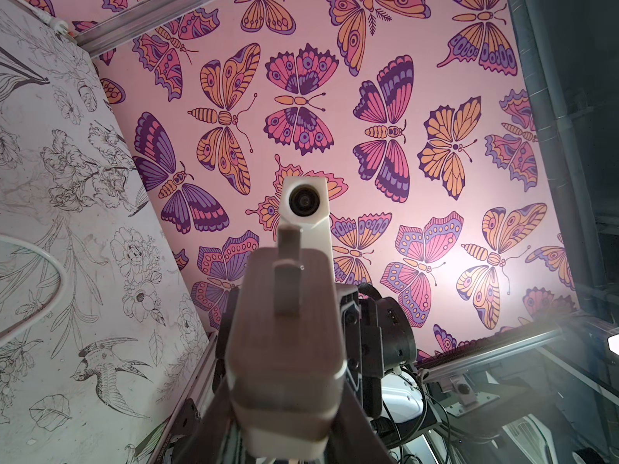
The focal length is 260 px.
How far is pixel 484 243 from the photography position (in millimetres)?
691

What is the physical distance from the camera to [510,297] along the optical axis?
28.24 inches

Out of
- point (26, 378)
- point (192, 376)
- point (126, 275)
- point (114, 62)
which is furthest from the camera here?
point (114, 62)

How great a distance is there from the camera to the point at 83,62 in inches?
20.15

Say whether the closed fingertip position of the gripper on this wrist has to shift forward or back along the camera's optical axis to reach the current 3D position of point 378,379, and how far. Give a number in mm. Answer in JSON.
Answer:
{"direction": "forward", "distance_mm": 71}

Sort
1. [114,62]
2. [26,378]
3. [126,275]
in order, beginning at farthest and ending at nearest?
[114,62]
[126,275]
[26,378]

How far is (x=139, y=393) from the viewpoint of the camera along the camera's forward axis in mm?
388

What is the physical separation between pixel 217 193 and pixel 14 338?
0.440 metres

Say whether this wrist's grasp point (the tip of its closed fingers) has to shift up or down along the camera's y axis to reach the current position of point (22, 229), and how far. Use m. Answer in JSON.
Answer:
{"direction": "up", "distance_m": 0.051}

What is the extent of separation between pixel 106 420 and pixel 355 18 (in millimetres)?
818

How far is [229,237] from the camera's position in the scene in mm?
652

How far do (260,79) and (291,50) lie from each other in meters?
0.093

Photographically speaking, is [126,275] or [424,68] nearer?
[126,275]

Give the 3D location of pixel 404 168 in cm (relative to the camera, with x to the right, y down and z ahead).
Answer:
(22.5, -14.4, 64.8)

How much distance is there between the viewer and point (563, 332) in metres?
0.706

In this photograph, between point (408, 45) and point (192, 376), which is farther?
point (408, 45)

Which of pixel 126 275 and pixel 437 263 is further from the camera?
pixel 437 263

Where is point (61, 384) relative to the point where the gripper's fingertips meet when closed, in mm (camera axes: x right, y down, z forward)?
(-283, 120, 186)

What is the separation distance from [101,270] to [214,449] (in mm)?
455

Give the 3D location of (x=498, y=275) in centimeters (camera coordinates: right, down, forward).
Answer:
(47.1, 10.3, 70.7)

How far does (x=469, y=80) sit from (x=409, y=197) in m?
0.274

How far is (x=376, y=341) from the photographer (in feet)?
0.558

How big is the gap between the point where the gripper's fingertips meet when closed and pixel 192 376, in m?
0.548

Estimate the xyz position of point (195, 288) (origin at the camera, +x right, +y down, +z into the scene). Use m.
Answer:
(-0.307, 0.140, 0.669)

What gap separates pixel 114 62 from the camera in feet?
1.891

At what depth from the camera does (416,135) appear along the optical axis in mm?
636

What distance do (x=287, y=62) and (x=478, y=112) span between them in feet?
1.493
